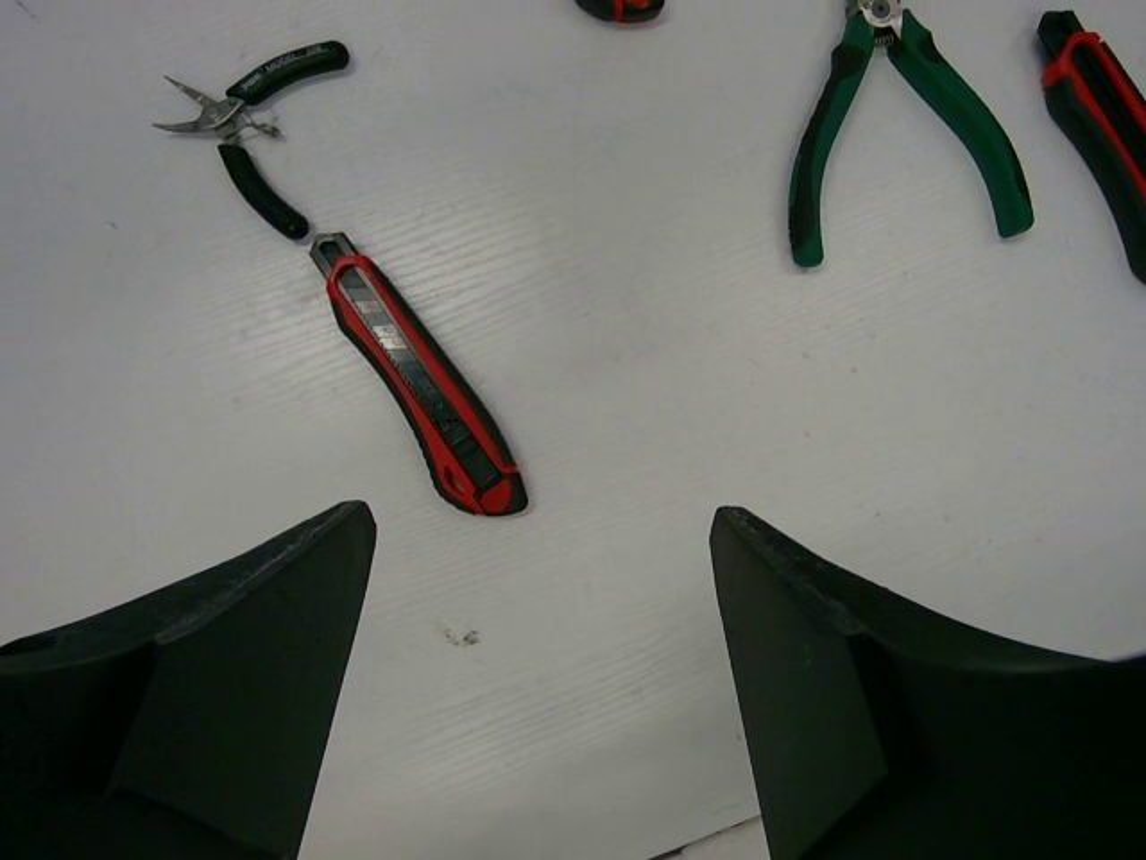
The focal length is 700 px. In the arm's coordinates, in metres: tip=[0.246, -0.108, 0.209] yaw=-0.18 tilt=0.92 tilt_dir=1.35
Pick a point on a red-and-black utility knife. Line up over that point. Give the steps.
Red-and-black utility knife: pixel (471, 464)
Where the gripper would land: (539, 489)
Error right in the picture ≈ -0.031 m
Error up in the picture ≈ 0.012 m
Picture right, in the arm's axes = (cos(yaw), sin(yaw)) = (cos(-0.18), sin(-0.18)) = (0.984, -0.179)
Picture up, in the arm's axes = (-sin(yaw), cos(yaw)) = (0.179, 0.984)
Move = error right * picture right + error up * picture up = -0.031 * (0.984, -0.179) + 0.012 * (0.179, 0.984) = (-0.028, 0.017) m
Goal = tip + move = (0.246, -0.108) + (-0.028, 0.017) = (0.218, -0.091) m
Length of the move = sqrt((-0.028)^2 + 0.017^2) = 0.033 m
Lined up already (within 0.02 m)? 0.033 >= 0.02, so no
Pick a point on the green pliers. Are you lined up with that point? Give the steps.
Green pliers: pixel (928, 63)
Where the gripper would land: (539, 489)
Error right in the picture ≈ 0.186 m
Error up in the picture ≈ 0.205 m
Picture right, in the arm's axes = (cos(yaw), sin(yaw)) = (cos(-0.18), sin(-0.18)) = (0.984, -0.179)
Picture up, in the arm's axes = (-sin(yaw), cos(yaw)) = (0.179, 0.984)
Move = error right * picture right + error up * picture up = 0.186 * (0.984, -0.179) + 0.205 * (0.179, 0.984) = (0.220, 0.168) m
Goal = tip + move = (0.246, -0.108) + (0.220, 0.168) = (0.466, 0.060) m
Length of the move = sqrt(0.220^2 + 0.168^2) = 0.277 m
Lined up (within 0.02 m)? 0.277 >= 0.02, so no
